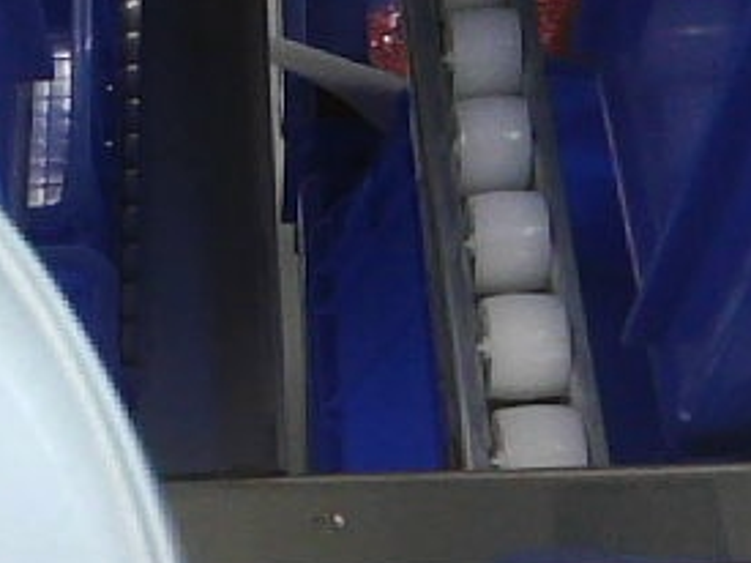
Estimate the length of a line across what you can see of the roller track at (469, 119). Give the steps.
Actual size ≈ 3.9 cm
Edges: (417, 127), (547, 109)
Size in the image = √((547 − 417)² + (127 − 109)²) = 131 px
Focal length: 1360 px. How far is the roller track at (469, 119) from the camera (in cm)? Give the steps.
Depth = focal length × actual size ÷ size in the image = 1360 × 3.9 ÷ 131 = 40.5 cm
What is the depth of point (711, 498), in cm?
34.5
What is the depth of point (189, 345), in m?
0.353
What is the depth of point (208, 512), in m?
0.352
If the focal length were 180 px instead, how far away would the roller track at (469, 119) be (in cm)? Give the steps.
Depth = focal length × actual size ÷ size in the image = 180 × 3.9 ÷ 131 = 5.4 cm
